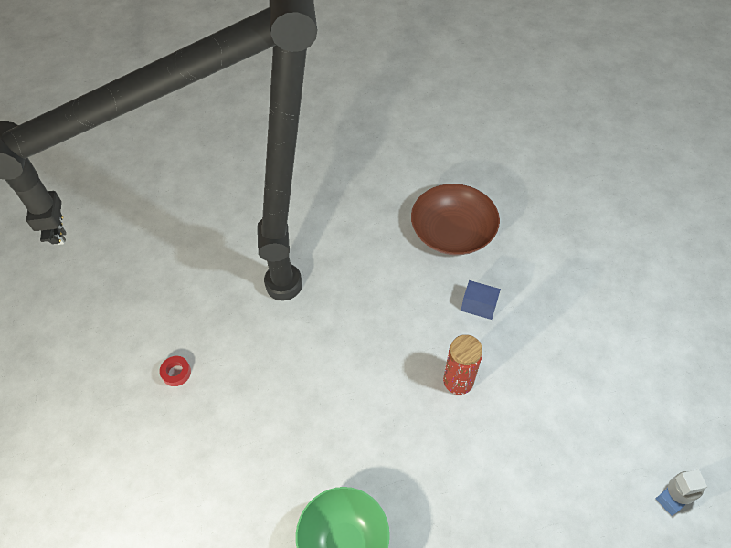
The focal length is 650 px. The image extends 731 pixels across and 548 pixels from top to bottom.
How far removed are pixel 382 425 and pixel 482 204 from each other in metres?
0.564

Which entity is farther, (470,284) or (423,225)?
(423,225)

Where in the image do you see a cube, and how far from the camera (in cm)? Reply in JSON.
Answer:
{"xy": [691, 482], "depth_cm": 107.8}

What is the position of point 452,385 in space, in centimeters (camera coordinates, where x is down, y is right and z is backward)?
(21.3, 16.6, -123.9)

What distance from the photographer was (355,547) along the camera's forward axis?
111.8 cm

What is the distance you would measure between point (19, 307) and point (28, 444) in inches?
12.53

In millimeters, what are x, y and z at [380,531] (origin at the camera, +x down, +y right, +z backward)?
(438, 26, -1107)

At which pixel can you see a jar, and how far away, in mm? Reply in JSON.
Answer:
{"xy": [462, 364], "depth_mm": 1160}

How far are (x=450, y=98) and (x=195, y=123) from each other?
66.9 cm

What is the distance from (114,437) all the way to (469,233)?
2.796ft

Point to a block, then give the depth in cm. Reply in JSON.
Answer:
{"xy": [480, 300], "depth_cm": 132.1}

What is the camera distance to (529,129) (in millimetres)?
1654

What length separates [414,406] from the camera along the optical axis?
4.127 feet

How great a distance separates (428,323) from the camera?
135.6 cm

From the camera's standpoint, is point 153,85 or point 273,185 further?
point 273,185

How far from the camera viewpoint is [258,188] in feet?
5.134

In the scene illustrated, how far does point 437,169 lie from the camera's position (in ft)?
5.205

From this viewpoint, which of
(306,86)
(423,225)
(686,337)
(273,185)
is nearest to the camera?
(273,185)

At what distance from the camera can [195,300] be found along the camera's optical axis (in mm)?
1397

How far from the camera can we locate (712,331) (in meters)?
1.332
